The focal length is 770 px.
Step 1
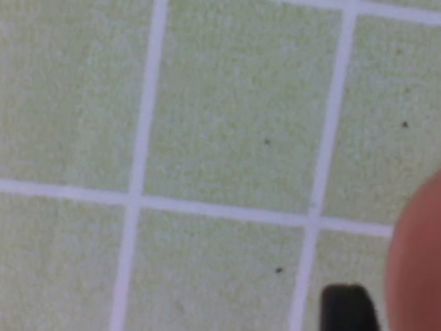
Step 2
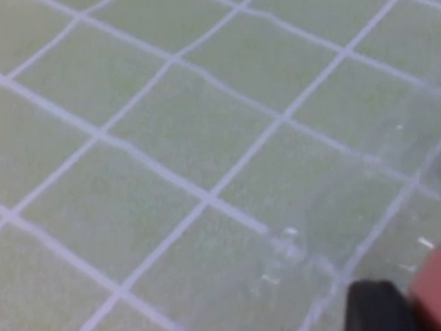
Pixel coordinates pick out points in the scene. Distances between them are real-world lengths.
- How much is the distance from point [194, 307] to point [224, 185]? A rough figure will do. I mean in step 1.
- A string stretched from point [194, 307] to point [224, 185] would measure 3 cm.
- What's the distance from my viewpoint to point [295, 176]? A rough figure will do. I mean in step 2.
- In camera coordinates, point [295, 176] has a depth of 24 cm.
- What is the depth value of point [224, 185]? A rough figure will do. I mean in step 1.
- The camera's distance to point [224, 185] comes out to 17 cm.
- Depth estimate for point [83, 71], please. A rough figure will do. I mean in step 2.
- The distance between the lens and point [83, 71] is 27 cm.
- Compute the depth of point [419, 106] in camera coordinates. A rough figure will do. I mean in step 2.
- Point [419, 106] lies at roughly 25 cm from the camera.
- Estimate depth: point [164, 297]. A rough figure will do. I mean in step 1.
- The image puts point [164, 297] at a depth of 18 cm.
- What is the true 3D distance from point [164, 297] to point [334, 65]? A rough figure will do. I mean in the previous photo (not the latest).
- Measured in 3D, the distance from point [164, 297] to point [334, 65] is 6 cm.
